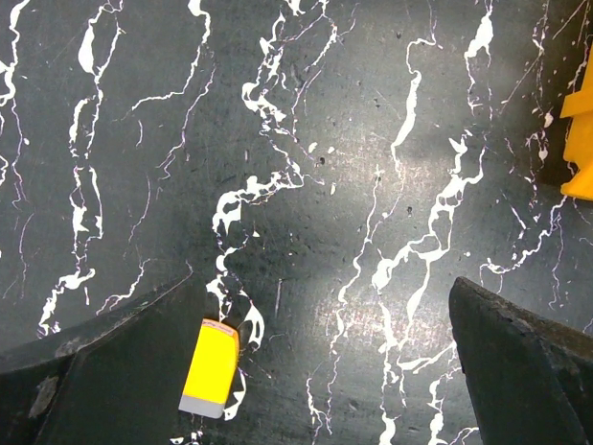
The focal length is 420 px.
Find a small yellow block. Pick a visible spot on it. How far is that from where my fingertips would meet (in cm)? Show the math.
Where the fingertips would meet: at (324, 283), depth: about 14.9 cm
Small yellow block: at (210, 369), depth: about 24.6 cm
Ahead = object depth - fingertip depth = 24.6 - 14.9 = 9.7 cm
Right of the fingertips: about -6.9 cm
Down from the fingertips: about 6.3 cm
Straight-line distance = sqrt(ahead^2 + right^2 + down^2) = sqrt(9.7^2 + (-6.9)^2 + 6.3^2) = 13.5 cm
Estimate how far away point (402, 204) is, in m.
0.266
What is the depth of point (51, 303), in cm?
25.7
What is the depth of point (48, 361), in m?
0.072
